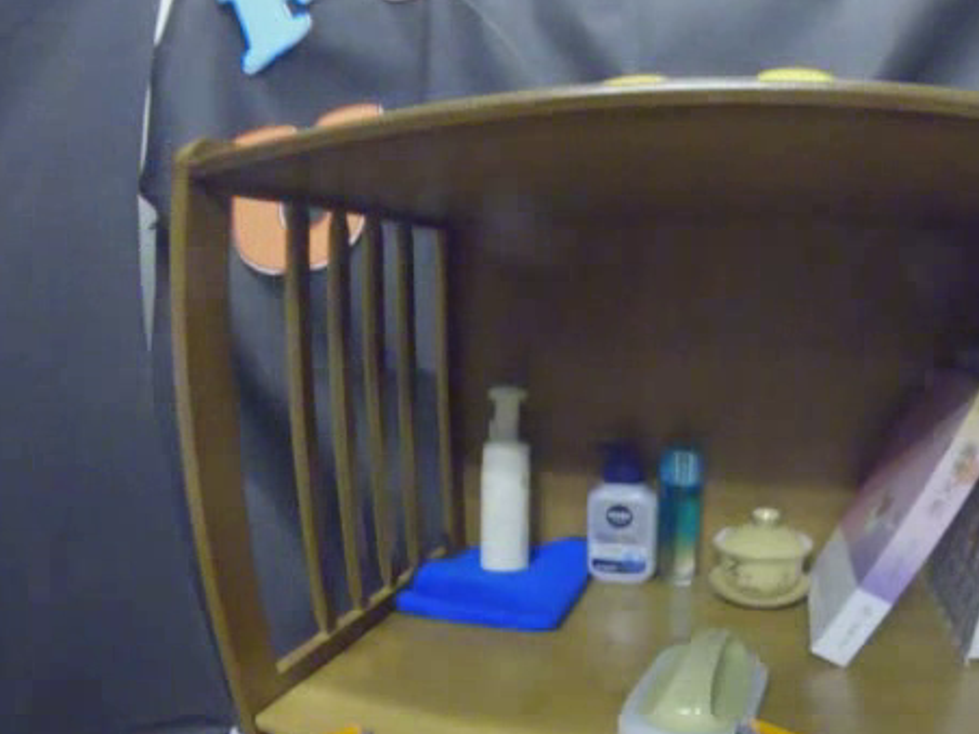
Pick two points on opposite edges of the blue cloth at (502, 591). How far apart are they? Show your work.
Real size ≈ 16.0 cm
Edge pixels: (397, 604), (586, 581)
Size in the image = √((586 − 397)² + (604 − 581)²) = 190 px
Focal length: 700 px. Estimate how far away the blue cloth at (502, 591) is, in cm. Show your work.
Distance = focal length × real size ÷ size in the image = 700 × 16.0 ÷ 190 = 58.9 cm
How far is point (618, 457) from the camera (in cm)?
60.0
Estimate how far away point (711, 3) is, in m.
0.76
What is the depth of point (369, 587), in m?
0.53
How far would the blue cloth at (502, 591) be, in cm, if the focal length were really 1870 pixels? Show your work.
Distance = focal length × real size ÷ size in the image = 1870 × 16.0 ÷ 190 = 157.5 cm
